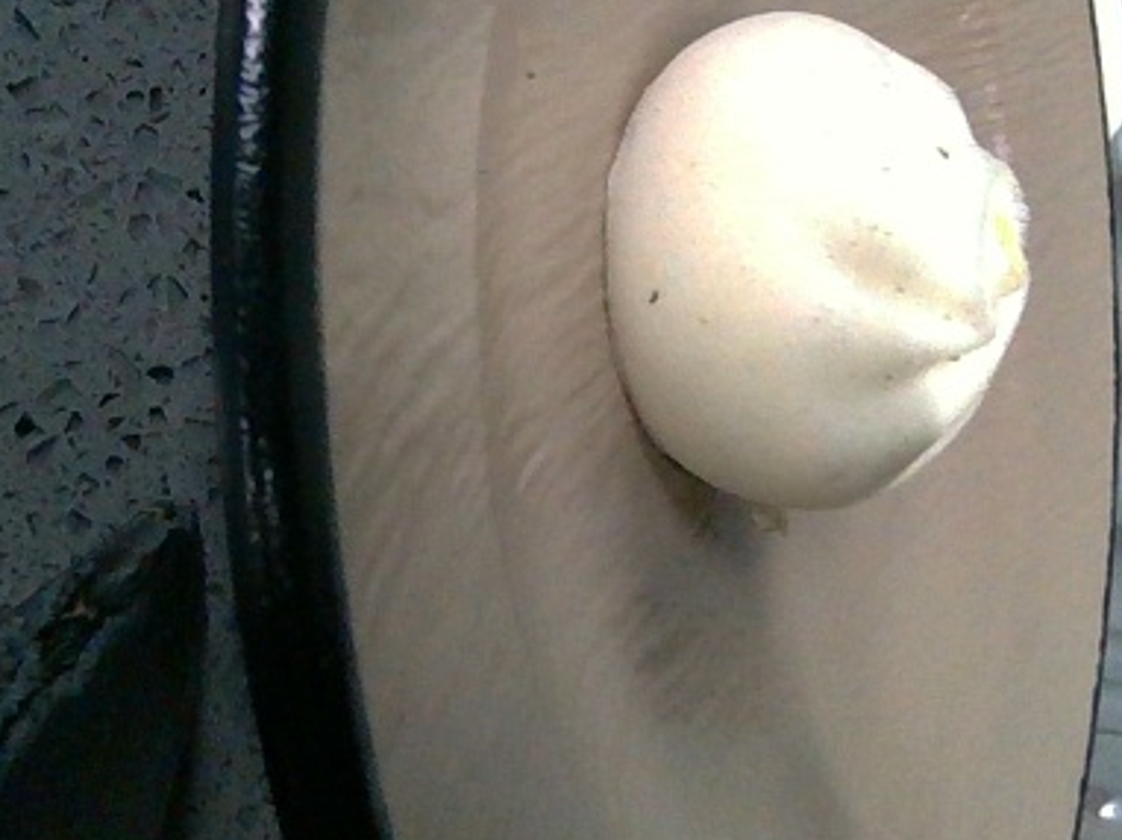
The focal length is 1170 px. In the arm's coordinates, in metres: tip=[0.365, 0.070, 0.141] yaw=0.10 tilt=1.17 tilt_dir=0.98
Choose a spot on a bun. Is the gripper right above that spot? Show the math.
Bun: pixel (815, 251)
Where the gripper would land: (515, 543)
Error right in the picture ≈ 0.013 m
Error up in the picture ≈ 0.028 m
Picture right, in the arm's axes = (cos(yaw), sin(yaw)) = (cos(0.10), sin(0.10)) = (0.995, 0.100)
Picture up, in the arm's axes = (-sin(yaw), cos(yaw)) = (-0.100, 0.995)
Move = error right · picture right + error up · picture up = 0.013 · (0.995, 0.100) + 0.028 · (-0.100, 0.995) = (0.010, 0.029) m
New position = tip + move = (0.365, 0.070) + (0.010, 0.029) = (0.375, 0.099) m
Distance to move = √(0.010² + 0.029²) = 0.031 m
Lined up (within 0.02 m)? 0.031 ≥ 0.02, so no
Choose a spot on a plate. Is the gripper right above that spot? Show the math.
Plate: pixel (462, 295)
Where the gripper would land: (515, 543)
Error right in the picture ≈ -0.028 m
Error up in the picture ≈ 0.016 m
Picture right, in the arm's axes = (cos(yaw), sin(yaw)) = (cos(0.10), sin(0.10)) = (0.995, 0.100)
Picture up, in the arm's axes = (-sin(yaw), cos(yaw)) = (-0.100, 0.995)
Move = error right · picture right + error up · picture up = -0.028 · (0.995, 0.100) + 0.016 · (-0.100, 0.995) = (-0.029, 0.013) m
New position = tip + move = (0.365, 0.070) + (-0.029, 0.013) = (0.336, 0.083) m
Distance to move = √((-0.029)² + 0.013²) = 0.032 m
Lined up (within 0.02 m)? 0.032 ≥ 0.02, so no
